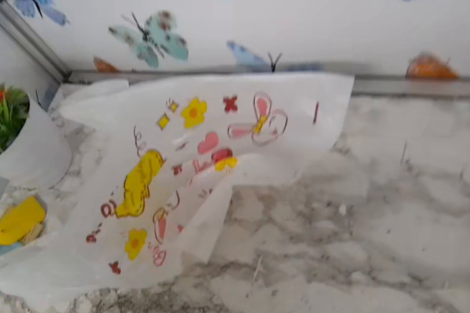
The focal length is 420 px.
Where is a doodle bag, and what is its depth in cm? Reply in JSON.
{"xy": [203, 135], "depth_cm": 52.1}
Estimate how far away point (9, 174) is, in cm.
63.4
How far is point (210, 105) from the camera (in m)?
0.54
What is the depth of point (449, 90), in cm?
47.4
